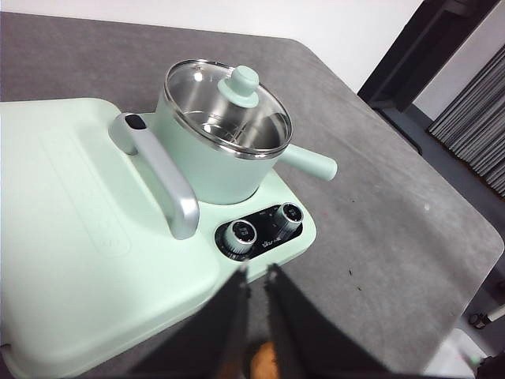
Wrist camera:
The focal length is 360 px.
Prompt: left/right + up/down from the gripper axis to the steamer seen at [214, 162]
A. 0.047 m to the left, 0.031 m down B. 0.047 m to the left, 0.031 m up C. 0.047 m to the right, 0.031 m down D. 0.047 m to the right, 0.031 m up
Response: A

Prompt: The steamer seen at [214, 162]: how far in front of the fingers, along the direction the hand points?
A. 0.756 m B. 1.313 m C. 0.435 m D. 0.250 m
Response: D

